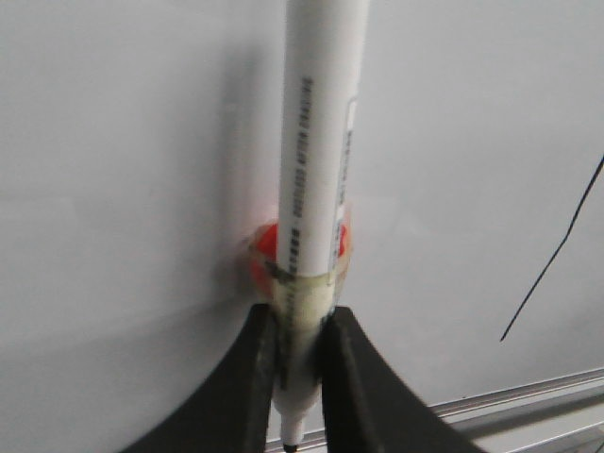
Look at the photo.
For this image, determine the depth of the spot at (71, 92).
9.2 centimetres.
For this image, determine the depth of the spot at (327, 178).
9.1 centimetres.
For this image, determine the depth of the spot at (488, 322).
19.9 centimetres.
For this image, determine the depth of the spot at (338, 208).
9.8 centimetres.
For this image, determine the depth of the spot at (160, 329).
13.2 centimetres.
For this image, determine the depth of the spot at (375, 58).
11.4 centimetres.
